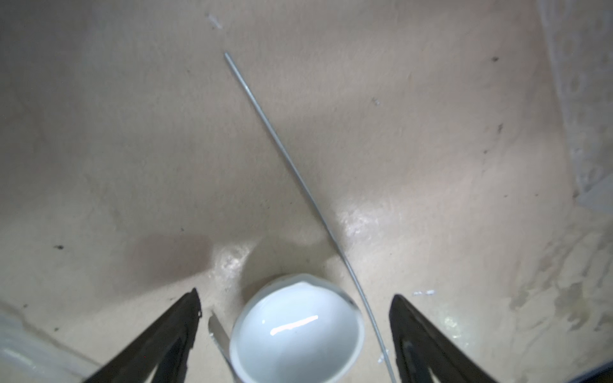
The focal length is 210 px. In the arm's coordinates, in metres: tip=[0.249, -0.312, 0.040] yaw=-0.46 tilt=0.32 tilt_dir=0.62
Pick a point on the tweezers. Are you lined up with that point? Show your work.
Tweezers: pixel (217, 331)
Where the gripper would land: (289, 291)
Error right in the picture ≈ -0.039 m
Error up in the picture ≈ -0.033 m
Picture right, in the arm's axes = (cos(yaw), sin(yaw)) = (cos(-0.46), sin(-0.46)) = (0.896, -0.444)
Picture up, in the arm's axes = (-sin(yaw), cos(yaw)) = (0.444, 0.896)
Move = error right × picture right + error up × picture up = -0.039 × (0.896, -0.444) + (-0.033) × (0.444, 0.896) = (-0.050, -0.012) m
New position = tip + move = (0.249, -0.312) + (-0.050, -0.012) = (0.199, -0.324) m
Length of the move = √((-0.050)² + (-0.012)²) = 0.051 m
Lined up (within 0.02 m)? 0.051 ≥ 0.02, so no
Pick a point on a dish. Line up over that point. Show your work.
Dish: pixel (295, 331)
Where the gripper would land: (289, 291)
Error right in the picture ≈ 0.004 m
Error up in the picture ≈ -0.024 m
Picture right, in the arm's axes = (cos(yaw), sin(yaw)) = (cos(-0.46), sin(-0.46)) = (0.896, -0.444)
Picture up, in the arm's axes = (-sin(yaw), cos(yaw)) = (0.444, 0.896)
Move = error right × picture right + error up × picture up = 0.004 × (0.896, -0.444) + (-0.024) × (0.444, 0.896) = (-0.007, -0.023) m
New position = tip + move = (0.249, -0.312) + (-0.007, -0.023) = (0.242, -0.335) m
Length of the move = √((-0.007)² + (-0.023)²) = 0.024 m
Already lined up (within 0.02 m)? 0.024 ≥ 0.02, so no
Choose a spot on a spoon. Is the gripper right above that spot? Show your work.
Spoon: pixel (300, 179)
Where the gripper would land: (289, 291)
Error right in the picture ≈ 0.008 m
Error up in the picture ≈ 0.050 m
Picture right, in the arm's axes = (cos(yaw), sin(yaw)) = (cos(-0.46), sin(-0.46)) = (0.896, -0.444)
Picture up, in the arm's axes = (-sin(yaw), cos(yaw)) = (0.444, 0.896)
Move = error right × picture right + error up × picture up = 0.008 × (0.896, -0.444) + 0.050 × (0.444, 0.896) = (0.029, 0.041) m
New position = tip + move = (0.249, -0.312) + (0.029, 0.041) = (0.278, -0.271) m
Length of the move = √(0.029² + 0.041²) = 0.050 m
Lined up (within 0.02 m)? 0.050 ≥ 0.02, so no
